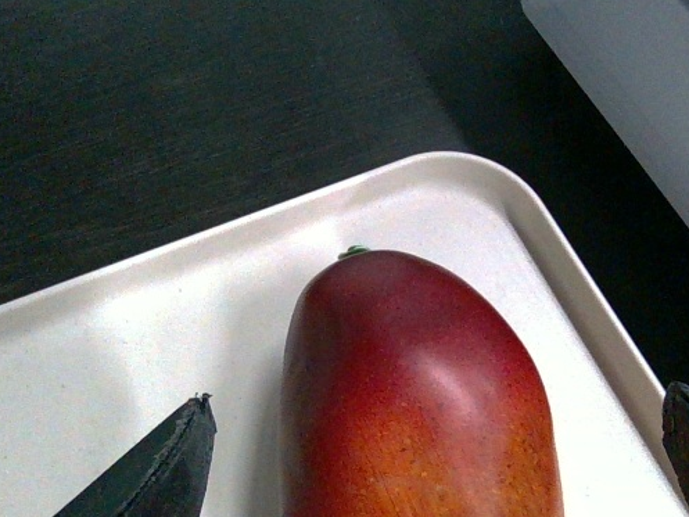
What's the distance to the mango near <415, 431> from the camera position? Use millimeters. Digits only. 104
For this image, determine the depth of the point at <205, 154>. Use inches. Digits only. 8.4
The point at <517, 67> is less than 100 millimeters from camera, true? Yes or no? no
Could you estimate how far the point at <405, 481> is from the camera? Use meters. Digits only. 0.099
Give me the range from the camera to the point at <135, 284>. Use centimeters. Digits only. 18.6
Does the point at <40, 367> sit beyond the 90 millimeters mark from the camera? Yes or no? yes
